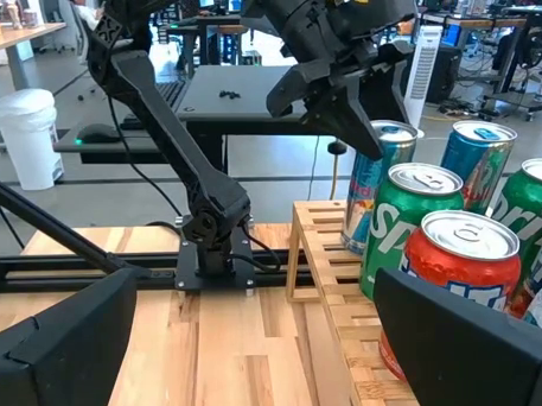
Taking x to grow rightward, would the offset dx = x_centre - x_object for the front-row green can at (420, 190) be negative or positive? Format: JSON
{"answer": "negative"}
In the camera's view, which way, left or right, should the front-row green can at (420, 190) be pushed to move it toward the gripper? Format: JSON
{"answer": "left"}
